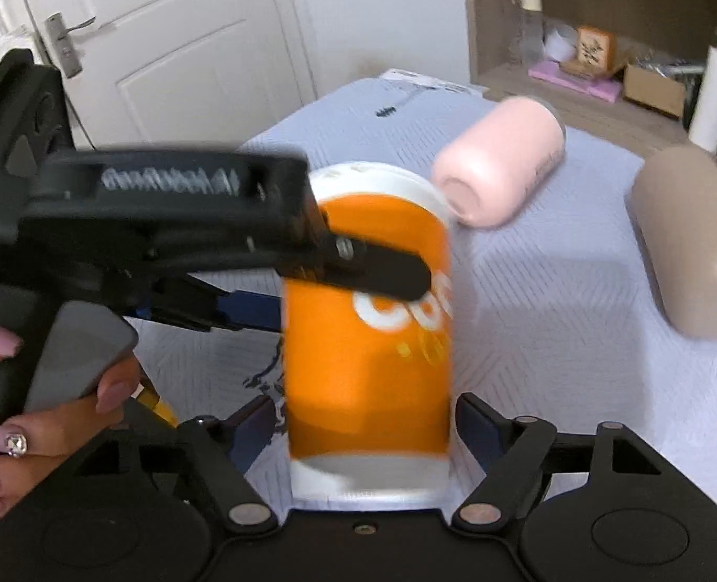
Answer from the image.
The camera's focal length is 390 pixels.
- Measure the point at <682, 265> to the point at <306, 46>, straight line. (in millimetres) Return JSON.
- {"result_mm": 1423}
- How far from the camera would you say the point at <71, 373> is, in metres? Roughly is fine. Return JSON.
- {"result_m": 0.10}
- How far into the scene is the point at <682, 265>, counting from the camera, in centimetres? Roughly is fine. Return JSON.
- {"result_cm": 15}
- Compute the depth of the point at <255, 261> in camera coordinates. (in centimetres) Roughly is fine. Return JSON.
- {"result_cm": 9}
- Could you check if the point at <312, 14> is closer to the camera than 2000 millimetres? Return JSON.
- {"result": true}
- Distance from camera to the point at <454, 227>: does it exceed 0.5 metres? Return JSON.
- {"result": false}
